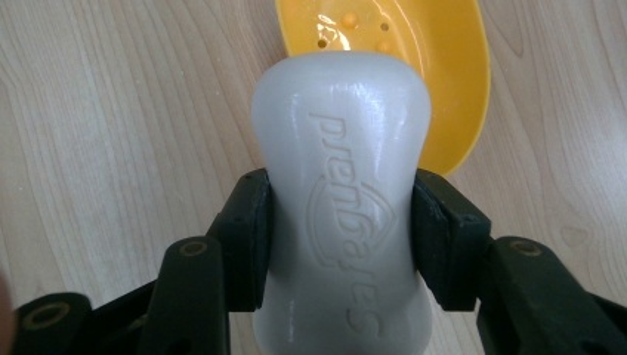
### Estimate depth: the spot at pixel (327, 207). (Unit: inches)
3.0 inches from the camera.

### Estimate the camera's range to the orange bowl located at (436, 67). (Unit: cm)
Approximately 14.5 centimetres.

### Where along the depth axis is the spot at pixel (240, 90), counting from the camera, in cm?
Looks like 17.2 centimetres.

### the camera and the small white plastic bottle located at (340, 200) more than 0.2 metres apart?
no

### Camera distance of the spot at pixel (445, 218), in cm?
About 7.3 centimetres from the camera.

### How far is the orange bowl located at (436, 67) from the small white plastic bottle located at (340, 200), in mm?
Roughly 102 millimetres in a straight line.

